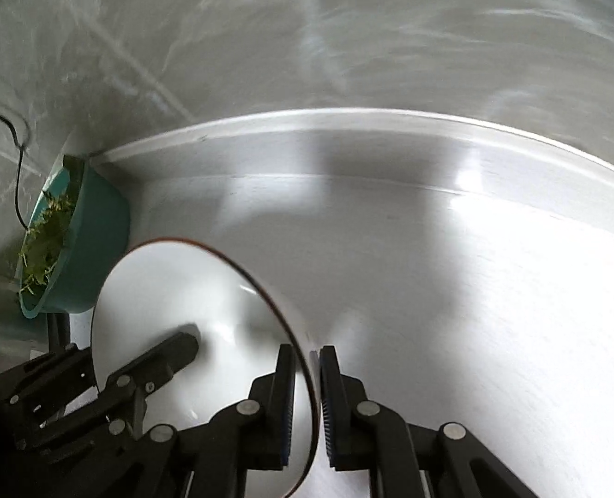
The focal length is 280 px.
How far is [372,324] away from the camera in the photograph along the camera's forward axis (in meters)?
0.176

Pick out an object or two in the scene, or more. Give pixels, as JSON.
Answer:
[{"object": "grey marble wall", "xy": [349, 32]}, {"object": "plate", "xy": [174, 295]}]

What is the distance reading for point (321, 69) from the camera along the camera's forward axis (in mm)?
151

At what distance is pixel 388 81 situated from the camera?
14.6cm

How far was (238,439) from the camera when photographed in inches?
2.38

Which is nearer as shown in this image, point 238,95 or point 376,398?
point 376,398

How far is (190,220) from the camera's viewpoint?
25.7 centimetres

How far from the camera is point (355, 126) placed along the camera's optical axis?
0.181 metres

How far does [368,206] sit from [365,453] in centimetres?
17.1

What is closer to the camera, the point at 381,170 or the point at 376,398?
the point at 376,398

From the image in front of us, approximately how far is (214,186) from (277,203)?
0.076m

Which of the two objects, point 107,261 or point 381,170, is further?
point 107,261

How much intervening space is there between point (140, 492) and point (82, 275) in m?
0.282

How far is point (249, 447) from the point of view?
62 mm

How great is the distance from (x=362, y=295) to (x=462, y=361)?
82 millimetres

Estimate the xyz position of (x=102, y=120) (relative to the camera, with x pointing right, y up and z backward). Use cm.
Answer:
(-21.6, 14.7, -22.2)

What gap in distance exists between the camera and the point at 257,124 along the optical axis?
20.4cm

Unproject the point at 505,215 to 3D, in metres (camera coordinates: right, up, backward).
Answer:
(0.144, 0.029, -0.168)
